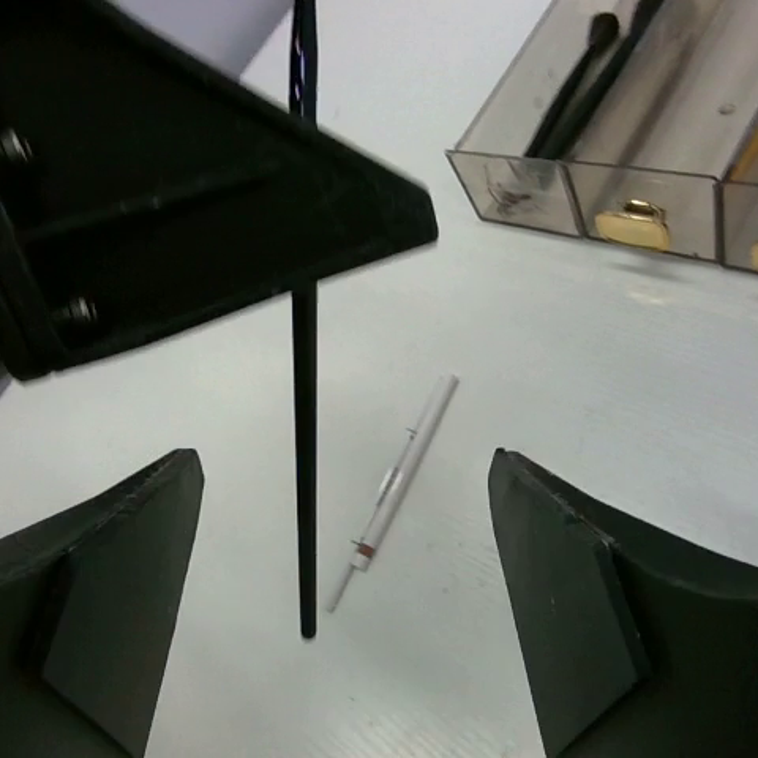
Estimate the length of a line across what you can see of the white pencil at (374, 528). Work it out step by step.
Physical size: about 15.3 cm
Endpoints: (334, 611), (449, 375)
Size in pixels = sqrt((449 - 334)^2 + (611 - 375)^2) = 263 px
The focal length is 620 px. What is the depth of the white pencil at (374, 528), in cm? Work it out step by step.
Depth = focal length * physical size / size in pixels = 620 * 15.3 / 263 = 36.1 cm
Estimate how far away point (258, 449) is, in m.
0.43
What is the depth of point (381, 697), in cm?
31.4
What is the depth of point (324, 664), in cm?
33.6
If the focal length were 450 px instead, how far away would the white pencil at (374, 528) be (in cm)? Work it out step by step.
Depth = focal length * physical size / size in pixels = 450 * 15.3 / 263 = 26.2 cm
